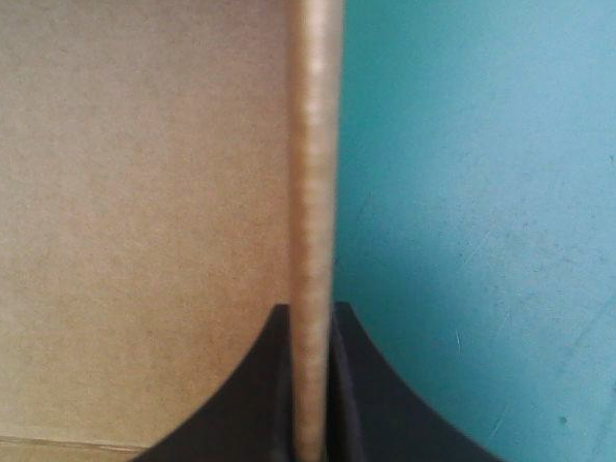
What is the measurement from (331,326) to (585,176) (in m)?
0.31

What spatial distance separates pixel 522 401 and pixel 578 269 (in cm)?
9.2

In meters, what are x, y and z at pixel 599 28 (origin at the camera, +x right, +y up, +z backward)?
(0.209, 0.145, -0.363)

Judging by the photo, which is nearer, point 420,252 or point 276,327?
point 276,327

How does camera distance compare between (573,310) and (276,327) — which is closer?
(276,327)

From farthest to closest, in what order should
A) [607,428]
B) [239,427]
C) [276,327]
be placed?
[607,428]
[276,327]
[239,427]

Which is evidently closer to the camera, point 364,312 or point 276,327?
point 276,327

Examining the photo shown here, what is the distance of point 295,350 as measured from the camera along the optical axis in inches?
3.81

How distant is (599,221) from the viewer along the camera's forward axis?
0.34 m

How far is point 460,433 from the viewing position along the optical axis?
0.07m

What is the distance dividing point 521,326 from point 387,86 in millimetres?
205

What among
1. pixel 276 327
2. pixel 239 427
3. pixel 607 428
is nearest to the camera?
pixel 239 427

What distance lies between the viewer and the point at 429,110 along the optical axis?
0.39m

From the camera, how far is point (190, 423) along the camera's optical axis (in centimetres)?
7.3

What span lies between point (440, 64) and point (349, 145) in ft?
0.31

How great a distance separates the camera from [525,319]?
33.9 centimetres

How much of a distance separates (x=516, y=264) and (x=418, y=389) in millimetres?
107

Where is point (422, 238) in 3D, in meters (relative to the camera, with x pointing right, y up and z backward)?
(0.083, -0.005, -0.372)

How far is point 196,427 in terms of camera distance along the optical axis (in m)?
0.07

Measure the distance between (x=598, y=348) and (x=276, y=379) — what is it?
30.2 cm

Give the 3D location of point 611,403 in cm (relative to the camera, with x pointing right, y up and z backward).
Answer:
(18.1, -10.3, -31.3)

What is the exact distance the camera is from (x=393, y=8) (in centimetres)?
42.0

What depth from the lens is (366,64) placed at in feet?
1.36
